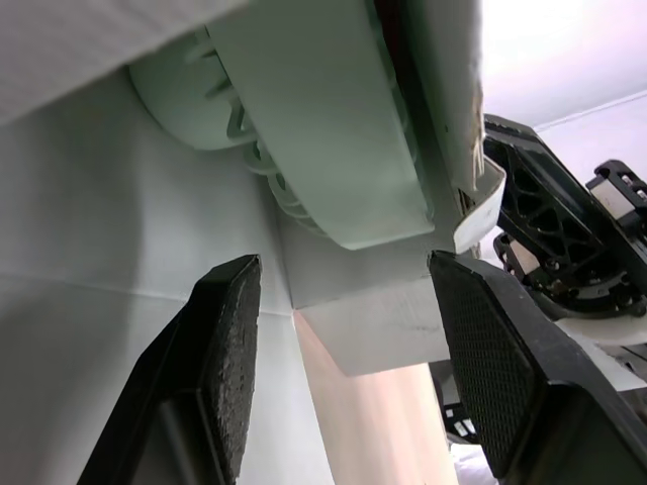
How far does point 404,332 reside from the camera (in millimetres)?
197

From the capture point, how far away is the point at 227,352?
0.068m

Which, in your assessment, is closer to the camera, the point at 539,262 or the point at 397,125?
the point at 397,125

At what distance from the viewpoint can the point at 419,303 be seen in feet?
0.584

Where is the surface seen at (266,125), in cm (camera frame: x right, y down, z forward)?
(-1.1, -2.2, 7.5)

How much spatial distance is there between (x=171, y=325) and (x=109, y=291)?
2.1 centimetres

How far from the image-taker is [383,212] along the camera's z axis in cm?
9.3

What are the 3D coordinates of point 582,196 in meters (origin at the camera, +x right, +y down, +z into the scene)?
(0.090, -0.016, 0.136)

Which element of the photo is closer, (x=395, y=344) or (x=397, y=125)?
(x=397, y=125)

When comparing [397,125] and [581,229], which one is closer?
[397,125]

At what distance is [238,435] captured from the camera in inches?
2.86

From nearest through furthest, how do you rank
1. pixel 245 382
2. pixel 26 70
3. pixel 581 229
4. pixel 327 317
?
pixel 26 70 → pixel 245 382 → pixel 581 229 → pixel 327 317

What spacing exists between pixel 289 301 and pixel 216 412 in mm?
121

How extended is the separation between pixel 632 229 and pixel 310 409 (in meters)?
0.142

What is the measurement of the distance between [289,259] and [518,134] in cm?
10.8

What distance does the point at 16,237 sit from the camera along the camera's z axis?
0.070 m

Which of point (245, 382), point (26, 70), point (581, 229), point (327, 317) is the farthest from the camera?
point (327, 317)

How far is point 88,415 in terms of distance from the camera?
72mm

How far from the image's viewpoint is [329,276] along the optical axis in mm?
178

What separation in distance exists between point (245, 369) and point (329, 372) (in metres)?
0.137

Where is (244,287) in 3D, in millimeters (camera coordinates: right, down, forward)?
(-17, 10, 85)

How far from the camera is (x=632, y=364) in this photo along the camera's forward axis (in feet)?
0.560

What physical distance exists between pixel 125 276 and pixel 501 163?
116 millimetres
